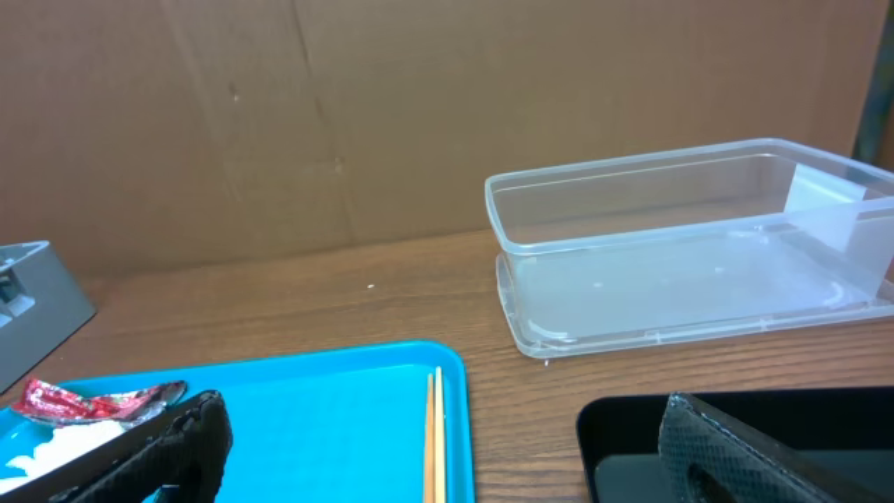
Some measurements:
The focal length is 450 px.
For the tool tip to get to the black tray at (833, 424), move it 22 cm to the right, 13 cm down and 12 cm forward.
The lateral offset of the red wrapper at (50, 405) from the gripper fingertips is 32 cm to the left.
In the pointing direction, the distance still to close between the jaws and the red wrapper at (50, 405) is 21 cm.
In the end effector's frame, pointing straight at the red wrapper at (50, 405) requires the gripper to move down.
